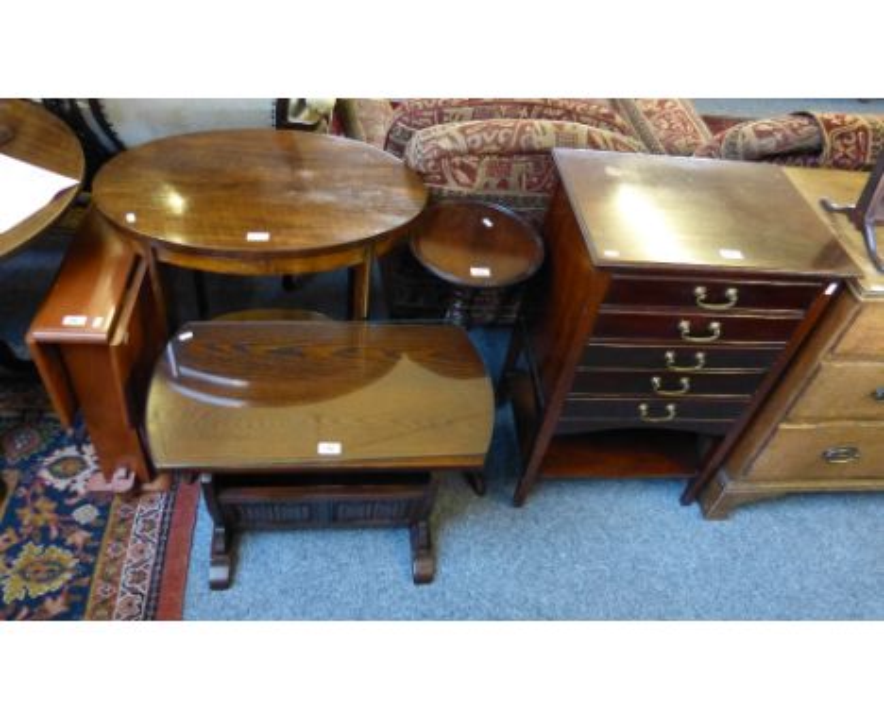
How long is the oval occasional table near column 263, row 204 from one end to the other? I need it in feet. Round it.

2 feet

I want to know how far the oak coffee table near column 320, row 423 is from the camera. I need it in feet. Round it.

5 feet

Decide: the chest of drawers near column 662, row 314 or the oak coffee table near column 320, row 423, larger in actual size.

the chest of drawers

